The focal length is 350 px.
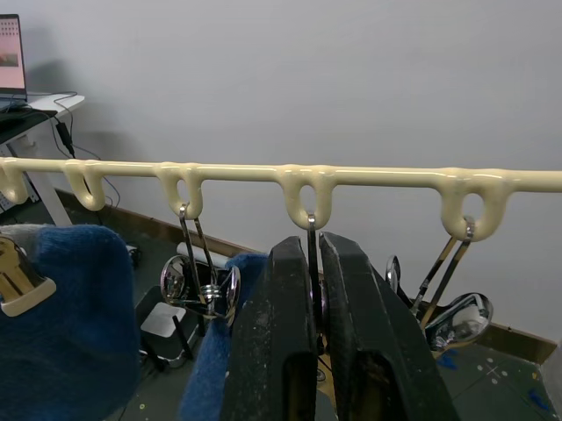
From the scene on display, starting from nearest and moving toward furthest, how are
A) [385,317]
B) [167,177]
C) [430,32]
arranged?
1. [385,317]
2. [167,177]
3. [430,32]

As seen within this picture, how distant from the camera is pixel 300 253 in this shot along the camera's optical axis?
3.33 inches

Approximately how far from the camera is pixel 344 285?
72 millimetres

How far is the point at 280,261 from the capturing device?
0.081m

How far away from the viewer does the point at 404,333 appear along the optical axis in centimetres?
6.4

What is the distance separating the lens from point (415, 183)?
4.33 inches

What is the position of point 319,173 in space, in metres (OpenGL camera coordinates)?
(0.012, 0.011, -0.111)

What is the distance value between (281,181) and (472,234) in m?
0.065

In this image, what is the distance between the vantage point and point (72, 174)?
5.68 inches

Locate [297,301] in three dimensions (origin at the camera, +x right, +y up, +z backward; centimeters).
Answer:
(0.3, -1.9, -6.9)

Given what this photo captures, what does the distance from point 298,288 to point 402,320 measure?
2.1cm

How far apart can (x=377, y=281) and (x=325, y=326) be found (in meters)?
0.016

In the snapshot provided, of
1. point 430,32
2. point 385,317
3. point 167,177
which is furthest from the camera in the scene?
point 430,32

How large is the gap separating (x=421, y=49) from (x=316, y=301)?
678 millimetres

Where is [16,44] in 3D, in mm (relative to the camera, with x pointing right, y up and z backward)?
(-733, 455, -940)

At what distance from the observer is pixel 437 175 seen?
0.344ft

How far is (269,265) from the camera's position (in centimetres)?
8.1

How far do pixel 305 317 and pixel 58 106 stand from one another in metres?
1.115

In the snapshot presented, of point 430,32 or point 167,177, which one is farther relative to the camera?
point 430,32

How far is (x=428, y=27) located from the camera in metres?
0.606

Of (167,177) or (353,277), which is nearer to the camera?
(353,277)
